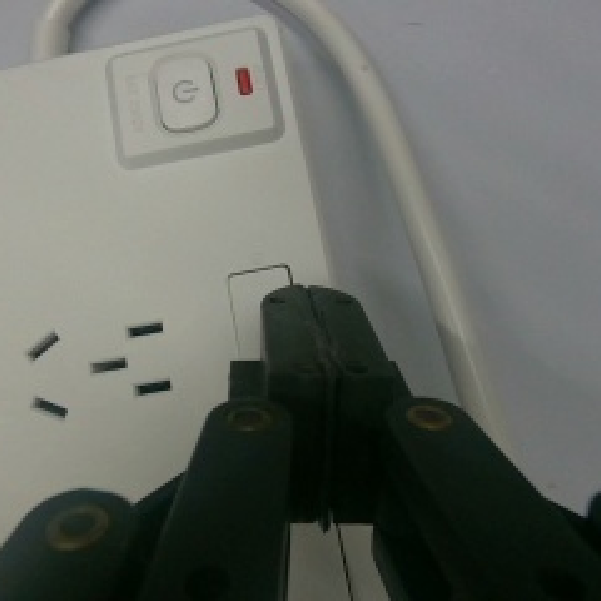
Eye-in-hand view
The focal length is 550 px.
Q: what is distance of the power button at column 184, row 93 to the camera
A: 12.3 centimeters
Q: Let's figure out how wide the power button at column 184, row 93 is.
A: 1.3 centimeters
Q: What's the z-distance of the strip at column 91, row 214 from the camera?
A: 12.4 centimeters
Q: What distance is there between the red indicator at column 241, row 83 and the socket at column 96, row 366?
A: 7.1 centimeters
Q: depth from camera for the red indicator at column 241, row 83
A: 12.3 centimeters
